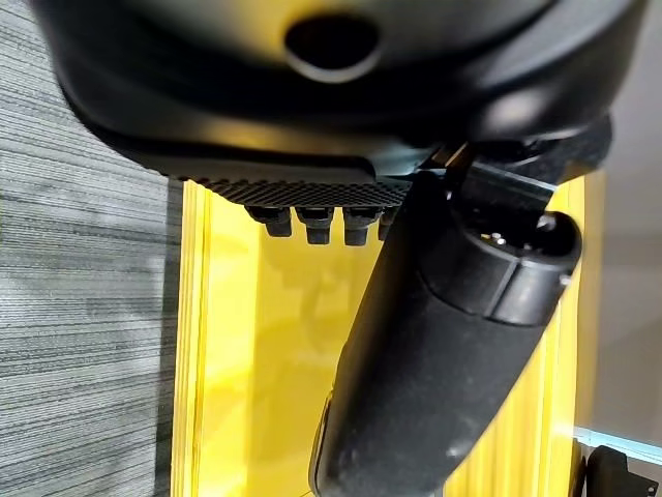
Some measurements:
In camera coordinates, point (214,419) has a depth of 43.8 cm.
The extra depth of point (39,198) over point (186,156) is 37.5 cm.
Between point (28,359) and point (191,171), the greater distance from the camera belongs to point (28,359).
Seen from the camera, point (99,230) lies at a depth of 48.8 cm.
